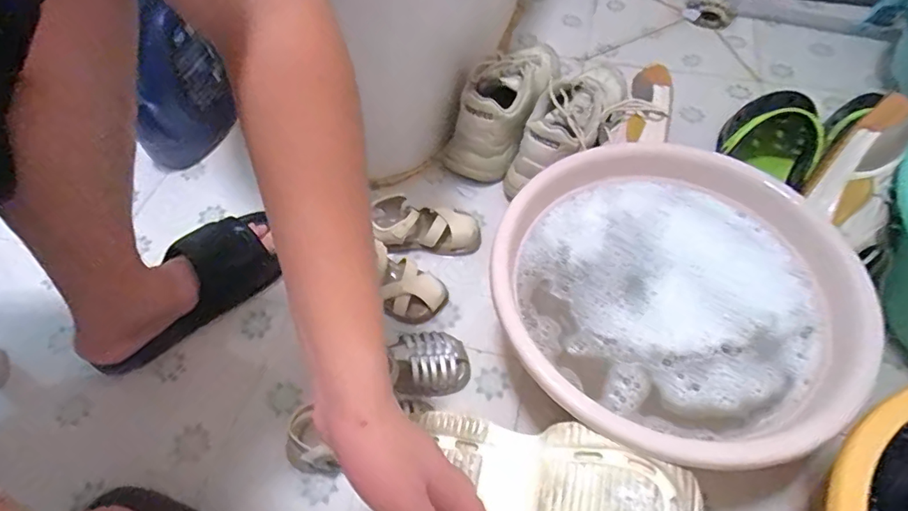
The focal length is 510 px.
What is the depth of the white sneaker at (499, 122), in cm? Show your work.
Opposite edges: (537, 44), (467, 178)
Actual span across the view ≈ 23.3 cm
Span in the image = √((537 − 467)² + (178 − 44)²) = 151 px
Depth = focal length × actual span / span in the image = 510 × 23.3 / 151 = 78.7 cm
